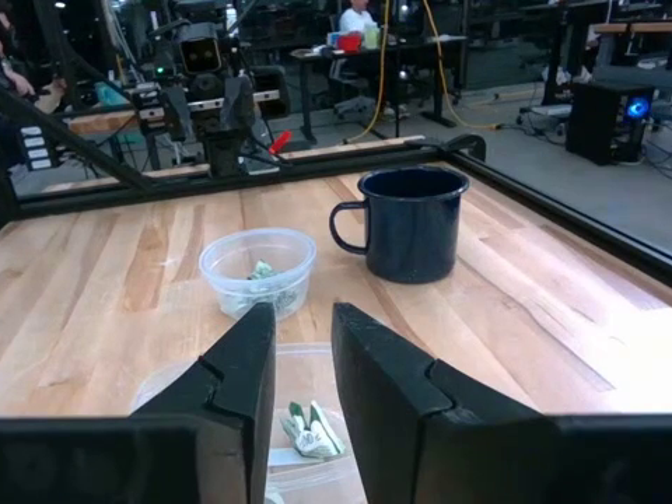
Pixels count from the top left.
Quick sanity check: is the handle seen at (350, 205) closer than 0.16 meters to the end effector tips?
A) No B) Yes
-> A
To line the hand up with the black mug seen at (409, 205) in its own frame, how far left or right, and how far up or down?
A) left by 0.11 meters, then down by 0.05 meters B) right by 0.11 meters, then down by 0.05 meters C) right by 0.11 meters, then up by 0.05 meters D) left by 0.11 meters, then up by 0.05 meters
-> B
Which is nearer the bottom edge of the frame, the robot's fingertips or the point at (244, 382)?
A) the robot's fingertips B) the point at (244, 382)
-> B
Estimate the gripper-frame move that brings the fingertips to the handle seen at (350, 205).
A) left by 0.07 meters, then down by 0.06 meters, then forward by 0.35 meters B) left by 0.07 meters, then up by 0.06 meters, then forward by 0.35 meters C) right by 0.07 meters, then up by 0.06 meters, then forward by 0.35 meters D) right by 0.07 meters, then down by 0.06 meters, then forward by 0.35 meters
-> D
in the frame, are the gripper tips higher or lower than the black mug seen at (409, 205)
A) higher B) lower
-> B
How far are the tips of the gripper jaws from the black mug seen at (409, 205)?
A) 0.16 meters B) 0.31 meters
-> B
